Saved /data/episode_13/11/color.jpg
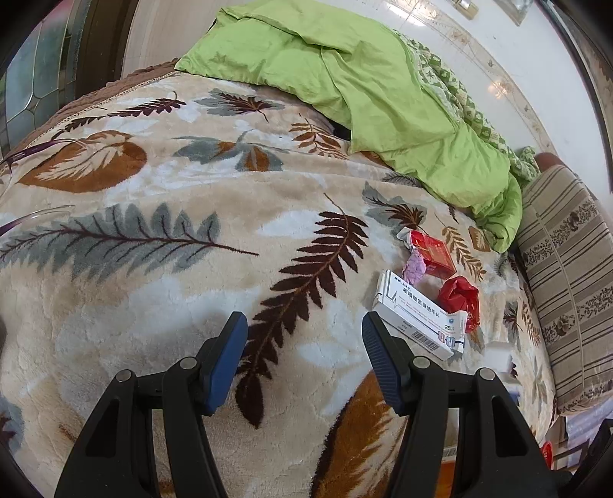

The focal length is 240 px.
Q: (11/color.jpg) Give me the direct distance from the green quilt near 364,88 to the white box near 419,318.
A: 42.2 centimetres.
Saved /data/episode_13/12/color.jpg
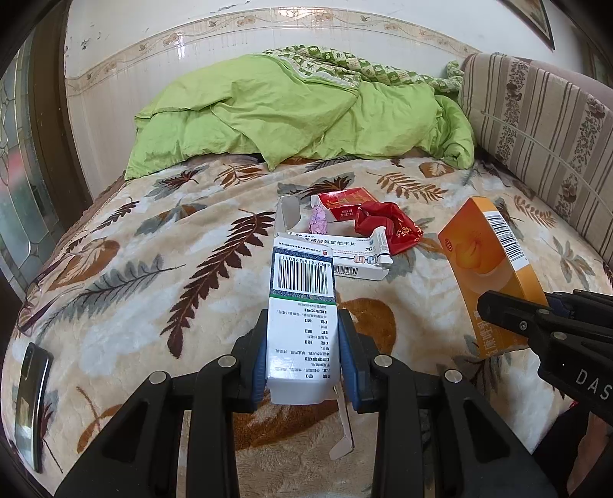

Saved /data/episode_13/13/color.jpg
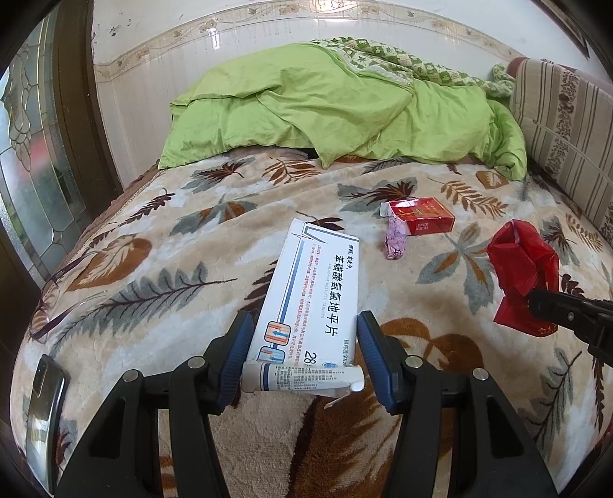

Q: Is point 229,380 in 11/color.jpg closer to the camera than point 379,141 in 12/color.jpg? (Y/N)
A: Y.
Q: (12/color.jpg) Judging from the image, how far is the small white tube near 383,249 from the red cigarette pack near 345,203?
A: 11.6 centimetres.
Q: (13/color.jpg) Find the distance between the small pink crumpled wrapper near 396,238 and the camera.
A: 23.1 centimetres.
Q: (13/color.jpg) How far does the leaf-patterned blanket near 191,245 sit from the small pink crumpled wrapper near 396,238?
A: 22.4 centimetres.
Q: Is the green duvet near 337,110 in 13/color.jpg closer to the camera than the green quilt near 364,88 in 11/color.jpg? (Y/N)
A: N.
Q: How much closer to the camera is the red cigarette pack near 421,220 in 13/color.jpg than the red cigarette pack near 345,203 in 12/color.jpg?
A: 6.5 centimetres.
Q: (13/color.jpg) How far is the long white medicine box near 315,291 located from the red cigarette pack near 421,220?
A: 19.3 centimetres.
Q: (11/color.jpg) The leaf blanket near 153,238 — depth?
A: 14.7 centimetres.
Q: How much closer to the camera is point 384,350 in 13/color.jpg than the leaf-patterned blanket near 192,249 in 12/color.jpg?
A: 19.0 centimetres.
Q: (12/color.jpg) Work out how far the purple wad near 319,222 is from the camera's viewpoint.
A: 28.2 centimetres.
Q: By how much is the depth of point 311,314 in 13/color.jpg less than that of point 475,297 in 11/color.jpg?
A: 11.3 centimetres.
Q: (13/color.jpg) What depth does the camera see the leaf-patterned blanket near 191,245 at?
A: 24.6 centimetres.
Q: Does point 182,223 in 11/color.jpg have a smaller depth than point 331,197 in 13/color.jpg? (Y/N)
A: Y.
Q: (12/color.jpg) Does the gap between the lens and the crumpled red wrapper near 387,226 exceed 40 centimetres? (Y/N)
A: N.
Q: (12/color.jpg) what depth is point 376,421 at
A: 11.9 centimetres.
